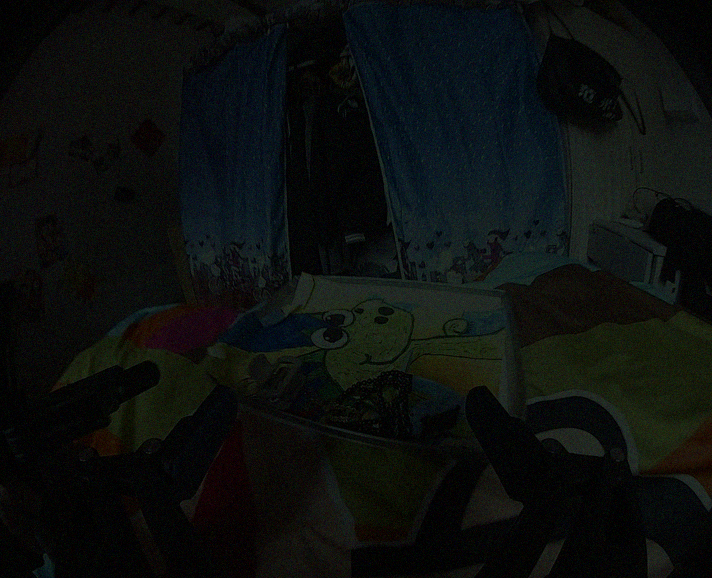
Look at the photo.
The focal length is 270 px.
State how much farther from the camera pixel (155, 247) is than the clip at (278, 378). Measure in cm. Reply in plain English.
The depth of pixel (155, 247) exceeds that of the clip at (278, 378) by 163.5 cm.

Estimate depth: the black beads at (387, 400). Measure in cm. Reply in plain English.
The camera's distance to the black beads at (387, 400) comes out to 25.0 cm.

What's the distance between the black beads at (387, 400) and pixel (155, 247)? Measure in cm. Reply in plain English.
The straight-line distance between the black beads at (387, 400) and pixel (155, 247) is 249.7 cm.

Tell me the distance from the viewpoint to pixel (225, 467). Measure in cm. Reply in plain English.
Seen from the camera, pixel (225, 467) lies at a depth of 25.0 cm.

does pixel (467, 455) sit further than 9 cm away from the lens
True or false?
True.

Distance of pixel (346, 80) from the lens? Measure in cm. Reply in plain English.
The z-distance from the camera to pixel (346, 80) is 79.1 cm.

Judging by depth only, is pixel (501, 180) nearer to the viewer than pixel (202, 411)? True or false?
False.

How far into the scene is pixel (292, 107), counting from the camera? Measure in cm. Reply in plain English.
Seen from the camera, pixel (292, 107) lies at a depth of 82.6 cm.

